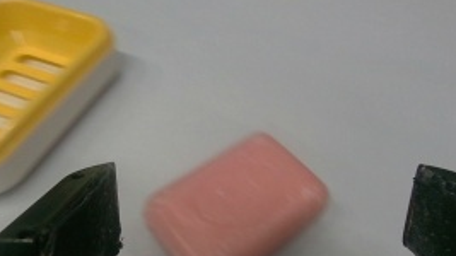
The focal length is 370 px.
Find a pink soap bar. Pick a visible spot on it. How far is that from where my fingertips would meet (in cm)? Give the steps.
Where the fingertips would meet: at (254, 190), depth ≈ 11.2 cm
Pink soap bar: at (234, 210), depth ≈ 16.5 cm
Forward = object depth − fingertip depth = 16.5 − 11.2 = 5.3 cm
Right of the fingertips ≈ -0.4 cm
Down from the fingertips ≈ 1.2 cm
Straight-line distance = √(forward² + right² + down²) = √(5.3² + (-0.4)² + 1.2²) = 5.4 cm
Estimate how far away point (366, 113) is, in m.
0.248
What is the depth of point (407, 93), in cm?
26.3
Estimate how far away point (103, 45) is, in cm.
22.3
